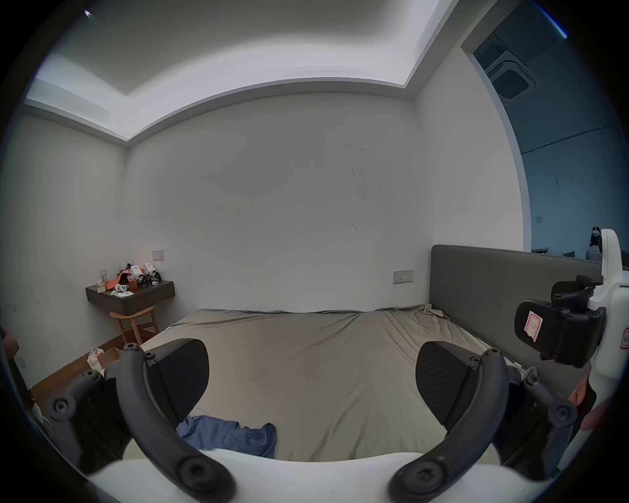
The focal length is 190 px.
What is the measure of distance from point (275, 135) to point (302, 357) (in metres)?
1.55

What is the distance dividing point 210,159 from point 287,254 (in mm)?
1067

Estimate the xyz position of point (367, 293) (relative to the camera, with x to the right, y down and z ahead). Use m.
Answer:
(0.408, 0.321, 1.383)

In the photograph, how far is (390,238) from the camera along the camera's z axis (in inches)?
52.94

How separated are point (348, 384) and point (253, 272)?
1041mm

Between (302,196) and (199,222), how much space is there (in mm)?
881

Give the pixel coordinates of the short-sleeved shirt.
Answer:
(234, 439)

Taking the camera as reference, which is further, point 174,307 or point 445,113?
point 174,307

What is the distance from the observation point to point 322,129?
127.7 cm

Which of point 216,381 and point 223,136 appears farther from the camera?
point 223,136

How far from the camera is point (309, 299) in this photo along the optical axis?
1392mm

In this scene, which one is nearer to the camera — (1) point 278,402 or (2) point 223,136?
(1) point 278,402

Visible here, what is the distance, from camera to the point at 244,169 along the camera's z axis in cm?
131.1

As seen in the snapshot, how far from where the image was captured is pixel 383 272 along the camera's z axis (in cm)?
136.8

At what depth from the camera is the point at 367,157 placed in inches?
50.94

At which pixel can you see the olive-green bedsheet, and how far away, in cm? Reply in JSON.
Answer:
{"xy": [323, 368], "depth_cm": 73.9}

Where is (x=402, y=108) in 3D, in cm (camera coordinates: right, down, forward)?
(80.3, -131.0, 124.3)

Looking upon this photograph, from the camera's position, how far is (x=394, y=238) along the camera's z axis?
1.34m

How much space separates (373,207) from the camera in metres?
1.33
